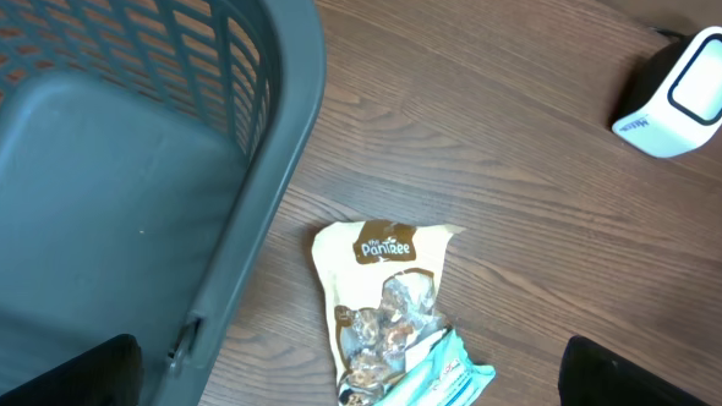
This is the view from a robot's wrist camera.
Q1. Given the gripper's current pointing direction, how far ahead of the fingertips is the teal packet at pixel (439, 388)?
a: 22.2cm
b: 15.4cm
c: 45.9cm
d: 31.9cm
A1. a

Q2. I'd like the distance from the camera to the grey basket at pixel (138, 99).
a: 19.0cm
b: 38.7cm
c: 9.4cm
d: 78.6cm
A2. b

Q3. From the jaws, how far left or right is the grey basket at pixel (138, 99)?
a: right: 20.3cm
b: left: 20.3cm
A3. b

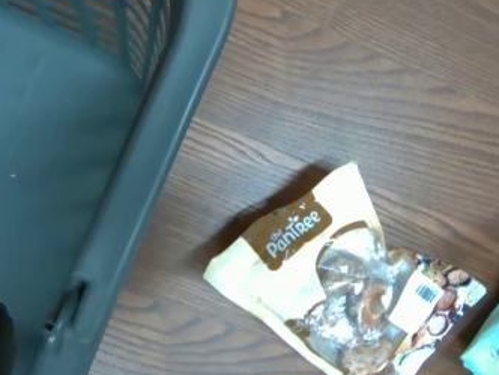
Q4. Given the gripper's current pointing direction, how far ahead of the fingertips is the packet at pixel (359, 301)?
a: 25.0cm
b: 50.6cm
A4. a

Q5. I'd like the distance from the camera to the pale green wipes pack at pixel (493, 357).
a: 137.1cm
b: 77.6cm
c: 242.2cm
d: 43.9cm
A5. d

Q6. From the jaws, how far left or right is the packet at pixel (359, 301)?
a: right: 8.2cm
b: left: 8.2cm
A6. a

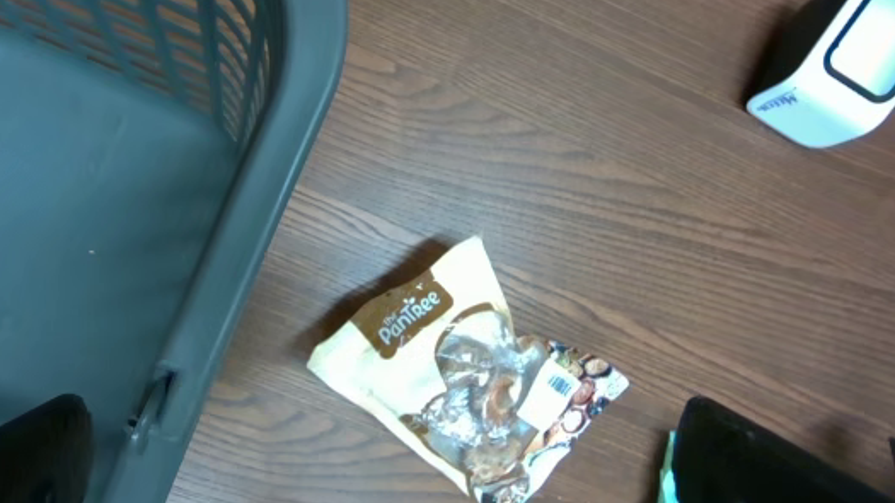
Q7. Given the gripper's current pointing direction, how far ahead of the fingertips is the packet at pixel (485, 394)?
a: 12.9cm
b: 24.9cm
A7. b

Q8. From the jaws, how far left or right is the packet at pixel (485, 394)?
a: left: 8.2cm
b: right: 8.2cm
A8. b

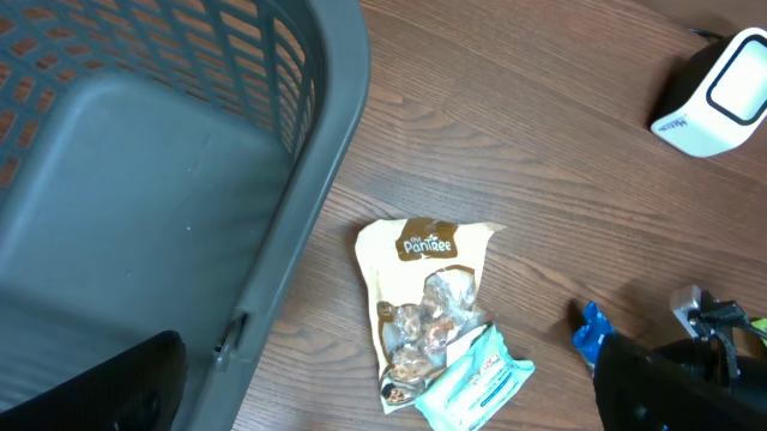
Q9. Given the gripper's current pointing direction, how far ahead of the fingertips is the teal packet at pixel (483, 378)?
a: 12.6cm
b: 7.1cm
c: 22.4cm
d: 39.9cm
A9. c

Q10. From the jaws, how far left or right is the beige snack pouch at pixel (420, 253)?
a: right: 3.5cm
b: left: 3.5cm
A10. a

